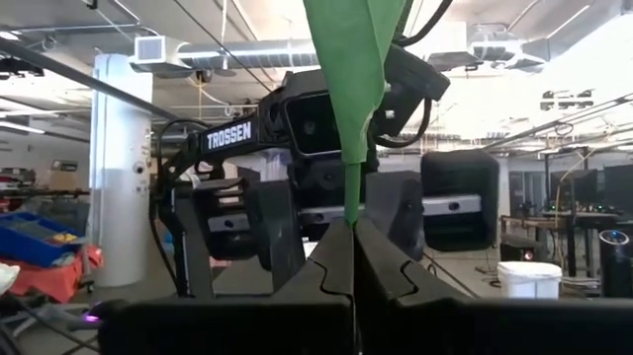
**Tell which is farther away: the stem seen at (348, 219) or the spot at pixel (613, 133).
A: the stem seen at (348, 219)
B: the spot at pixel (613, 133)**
B: the spot at pixel (613, 133)

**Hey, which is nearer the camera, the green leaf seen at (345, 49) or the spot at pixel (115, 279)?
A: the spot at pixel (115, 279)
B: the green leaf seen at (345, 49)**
B: the green leaf seen at (345, 49)

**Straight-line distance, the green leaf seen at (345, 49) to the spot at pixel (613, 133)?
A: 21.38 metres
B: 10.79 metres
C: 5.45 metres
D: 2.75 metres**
C: 5.45 metres

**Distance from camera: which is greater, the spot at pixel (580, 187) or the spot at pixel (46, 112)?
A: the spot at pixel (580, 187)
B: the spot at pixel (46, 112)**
B: the spot at pixel (46, 112)

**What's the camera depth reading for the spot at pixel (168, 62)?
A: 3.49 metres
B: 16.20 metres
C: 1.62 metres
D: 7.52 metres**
A: 3.49 metres

